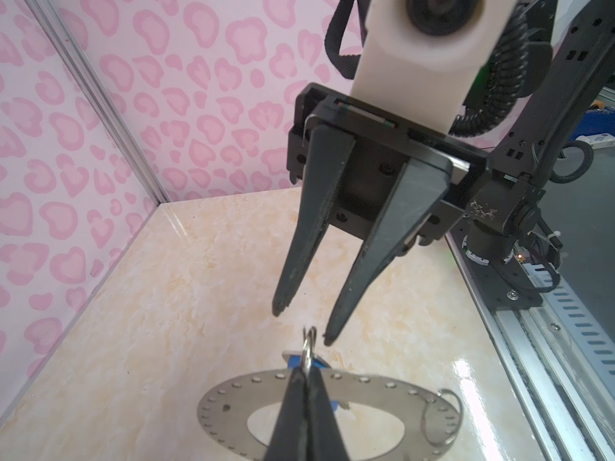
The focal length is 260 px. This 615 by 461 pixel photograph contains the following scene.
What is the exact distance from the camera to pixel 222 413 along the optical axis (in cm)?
11.9

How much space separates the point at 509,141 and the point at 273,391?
1.313 ft

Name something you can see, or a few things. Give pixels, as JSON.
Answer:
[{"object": "keyring", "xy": [443, 417]}, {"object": "small wire ring", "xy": [308, 347]}]

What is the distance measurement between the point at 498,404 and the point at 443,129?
33.1 cm

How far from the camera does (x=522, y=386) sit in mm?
314

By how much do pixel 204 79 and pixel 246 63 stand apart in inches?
4.15

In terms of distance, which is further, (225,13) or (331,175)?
(225,13)

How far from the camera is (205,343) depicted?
419 millimetres

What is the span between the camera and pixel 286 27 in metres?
0.536

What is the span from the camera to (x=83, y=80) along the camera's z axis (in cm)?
57.5

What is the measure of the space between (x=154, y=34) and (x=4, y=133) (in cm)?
32.2

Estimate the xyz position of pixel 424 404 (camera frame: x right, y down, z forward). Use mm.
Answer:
(49, 69, 112)

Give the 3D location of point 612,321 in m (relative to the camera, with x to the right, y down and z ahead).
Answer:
(0.393, 0.110, 0.344)

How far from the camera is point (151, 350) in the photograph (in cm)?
42.6

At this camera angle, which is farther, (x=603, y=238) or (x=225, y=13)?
(x=225, y=13)

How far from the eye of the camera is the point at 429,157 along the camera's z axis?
0.119 m

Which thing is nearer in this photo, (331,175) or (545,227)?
(331,175)

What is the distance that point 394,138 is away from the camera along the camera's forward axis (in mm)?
123
